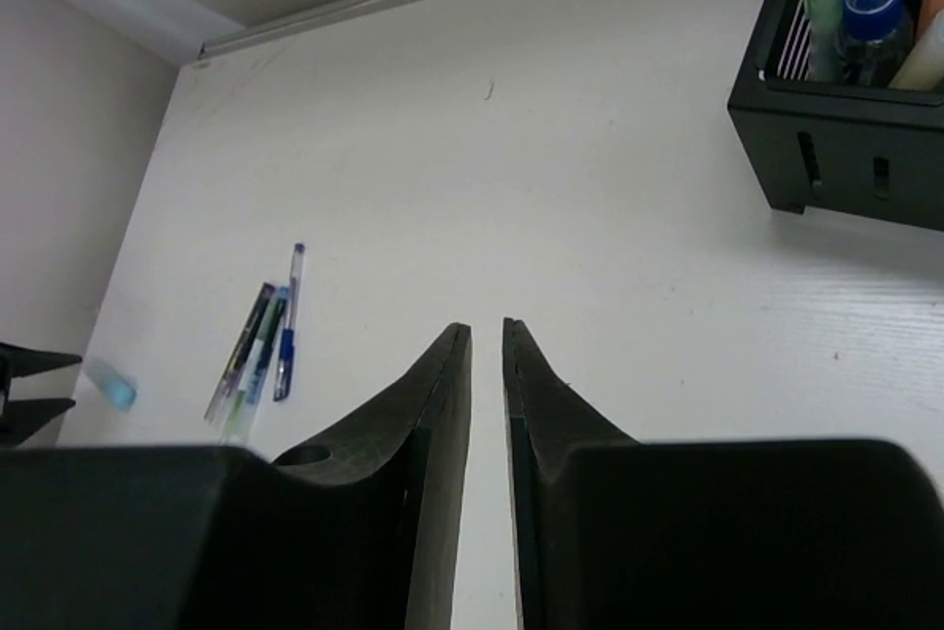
**Question:** Could a small leftward step, from the camera's view, help line the gripper up with the blue cap at 873,3?
**Answer:** No

**Question:** Where would you grab the blue cap at 873,3, its right or left side, to pull it out toward the nearest side edge of the image?
**Answer:** Right

